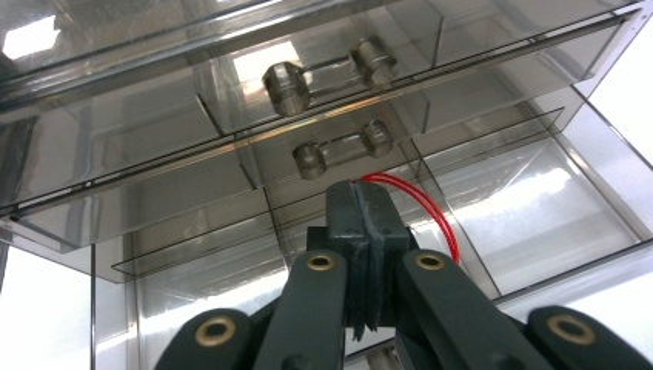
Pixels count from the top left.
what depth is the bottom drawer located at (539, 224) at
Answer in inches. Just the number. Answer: 6.0
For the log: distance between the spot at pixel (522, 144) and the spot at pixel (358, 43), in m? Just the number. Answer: 0.125
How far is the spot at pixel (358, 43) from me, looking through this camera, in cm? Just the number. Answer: 9.2
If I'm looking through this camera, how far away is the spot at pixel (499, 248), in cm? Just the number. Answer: 14.8
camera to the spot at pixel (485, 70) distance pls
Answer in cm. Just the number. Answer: 11.7
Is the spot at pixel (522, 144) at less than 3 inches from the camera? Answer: no
